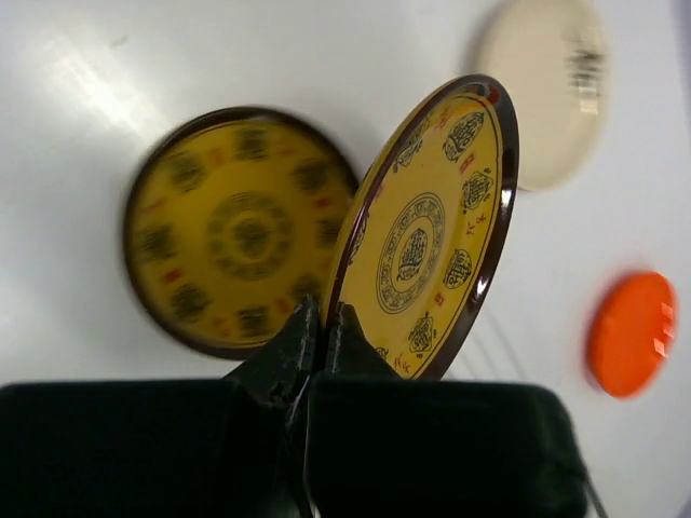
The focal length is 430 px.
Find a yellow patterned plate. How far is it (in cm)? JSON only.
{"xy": [239, 204], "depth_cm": 24.8}
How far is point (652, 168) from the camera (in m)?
0.46
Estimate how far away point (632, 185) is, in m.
0.45
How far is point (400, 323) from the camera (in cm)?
19.8
